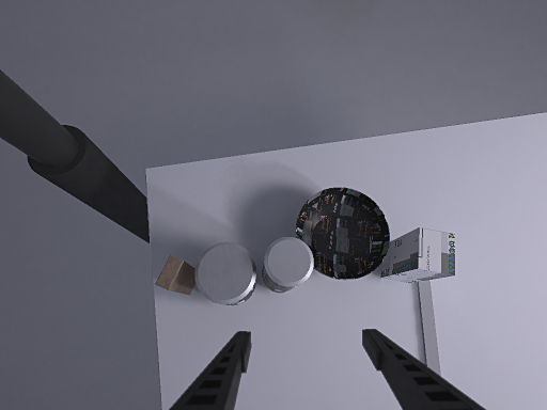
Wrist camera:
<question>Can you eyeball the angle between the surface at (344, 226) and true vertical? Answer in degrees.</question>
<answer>90</answer>
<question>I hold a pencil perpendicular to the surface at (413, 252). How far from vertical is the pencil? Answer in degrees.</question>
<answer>88</answer>
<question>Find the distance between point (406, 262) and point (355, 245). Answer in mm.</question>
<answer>93</answer>
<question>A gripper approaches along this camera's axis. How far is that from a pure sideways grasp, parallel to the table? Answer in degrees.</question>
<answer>72</answer>
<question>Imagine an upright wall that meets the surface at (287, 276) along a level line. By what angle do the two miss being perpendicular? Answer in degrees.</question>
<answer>1</answer>
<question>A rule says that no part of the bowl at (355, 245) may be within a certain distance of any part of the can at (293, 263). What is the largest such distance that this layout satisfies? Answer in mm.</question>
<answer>7</answer>
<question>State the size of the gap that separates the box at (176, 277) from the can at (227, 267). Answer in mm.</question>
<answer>15</answer>
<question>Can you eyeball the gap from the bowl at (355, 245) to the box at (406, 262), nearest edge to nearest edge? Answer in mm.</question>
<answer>9</answer>
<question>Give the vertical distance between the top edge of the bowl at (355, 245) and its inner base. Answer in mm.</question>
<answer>44</answer>
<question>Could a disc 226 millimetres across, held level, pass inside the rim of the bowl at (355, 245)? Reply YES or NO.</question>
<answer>NO</answer>
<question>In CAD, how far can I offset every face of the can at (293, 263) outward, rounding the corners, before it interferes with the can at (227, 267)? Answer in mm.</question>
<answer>8</answer>
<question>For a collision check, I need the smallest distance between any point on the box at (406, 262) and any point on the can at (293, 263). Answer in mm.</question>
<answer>121</answer>
